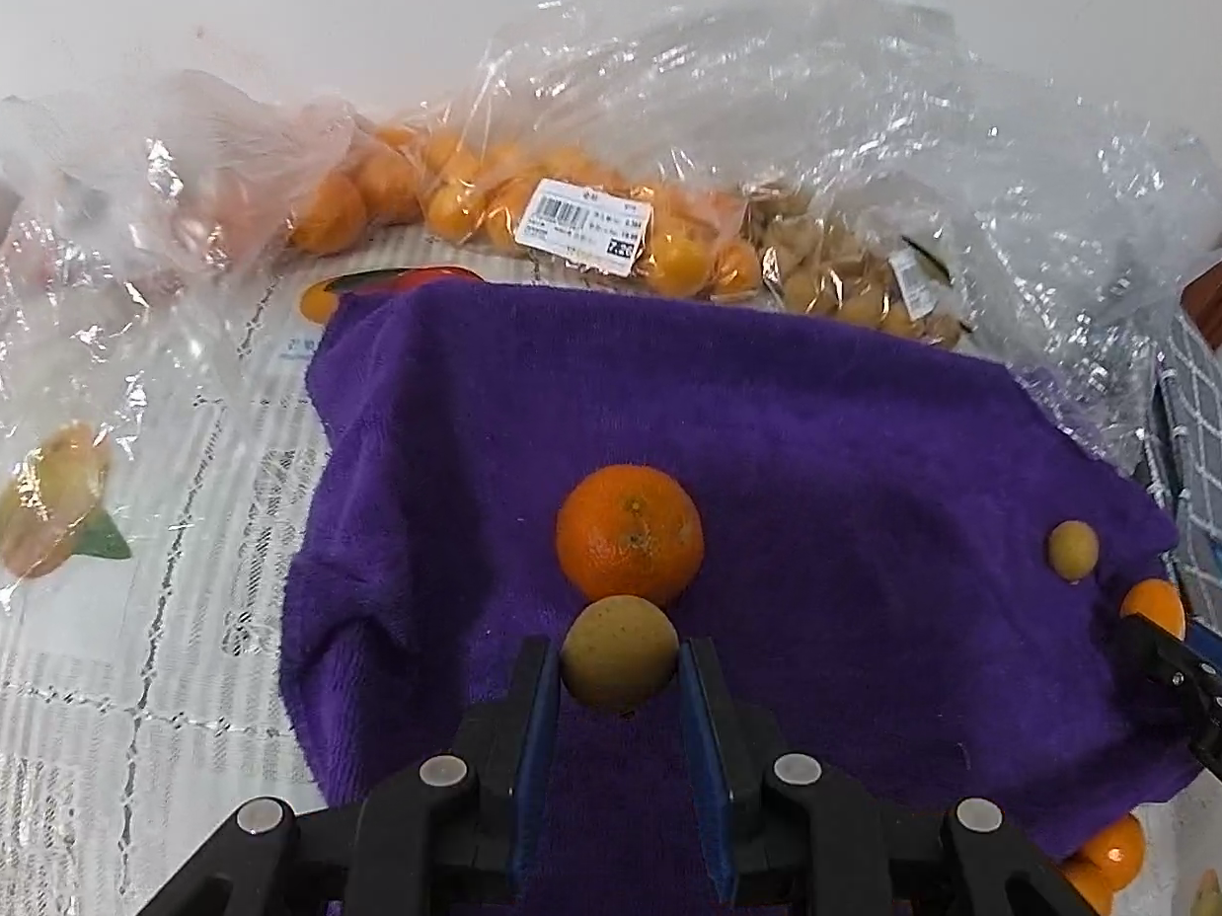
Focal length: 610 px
If you stood beside the camera facing the same way as the lens, which side is the purple towel at 880,491 on, right or left?
right
Pulling the purple towel at 880,491 toward the side edge of the photo it's farthest from: left or right?
left
